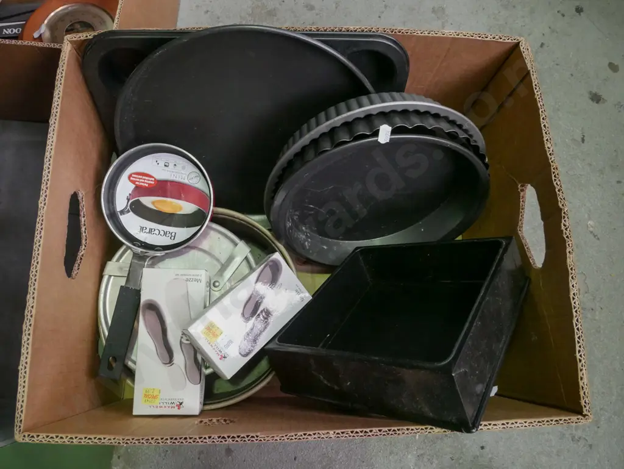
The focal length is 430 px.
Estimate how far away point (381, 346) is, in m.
0.444
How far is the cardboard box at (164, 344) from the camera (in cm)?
47.2
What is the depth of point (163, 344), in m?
0.458
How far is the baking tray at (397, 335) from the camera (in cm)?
47.3
